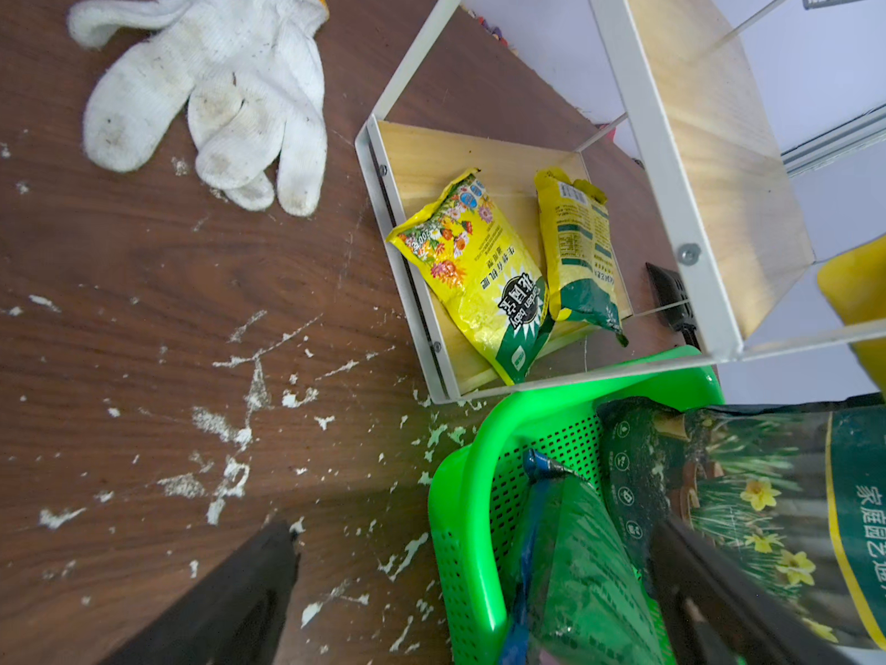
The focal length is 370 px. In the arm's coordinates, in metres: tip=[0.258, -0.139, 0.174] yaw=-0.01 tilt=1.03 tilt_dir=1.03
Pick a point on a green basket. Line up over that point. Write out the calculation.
Green basket: pixel (464, 488)
Spot straight below the gripper: (283, 505)
Gap right in the image: about 0.053 m
Gap up in the image: about 0.010 m
Image right, in the arm's axes = (cos(yaw), sin(yaw)) = (cos(-0.01), sin(-0.01)) = (1.000, -0.010)
Image up, in the arm's axes = (-sin(yaw), cos(yaw)) = (0.010, 1.000)
Move = gap right * image right + gap up * image up = 0.053 * (1.000, -0.010) + 0.010 * (0.010, 1.000) = (0.053, 0.009) m
Goal = tip + move = (0.258, -0.139) + (0.053, 0.009) = (0.311, -0.130) m
Distance to move = sqrt(0.053^2 + 0.009^2) = 0.054 m
Lined up before moving (within 0.02 m)? 0.054 >= 0.02, so no
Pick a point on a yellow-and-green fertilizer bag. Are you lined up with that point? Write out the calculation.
Yellow-and-green fertilizer bag: pixel (457, 239)
Spot straight below the gripper: (283, 505)
Gap right in the image: about 0.068 m
Gap up in the image: about 0.159 m
Image right, in the arm's axes = (cos(yaw), sin(yaw)) = (cos(-0.01), sin(-0.01)) = (1.000, -0.010)
Image up, in the arm's axes = (-sin(yaw), cos(yaw)) = (0.010, 1.000)
Move = gap right * image right + gap up * image up = 0.068 * (1.000, -0.010) + 0.159 * (0.010, 1.000) = (0.070, 0.158) m
Goal = tip + move = (0.258, -0.139) + (0.070, 0.158) = (0.328, 0.019) m
Distance to move = sqrt(0.070^2 + 0.158^2) = 0.173 m
Lined up (within 0.02 m)? 0.173 >= 0.02, so no
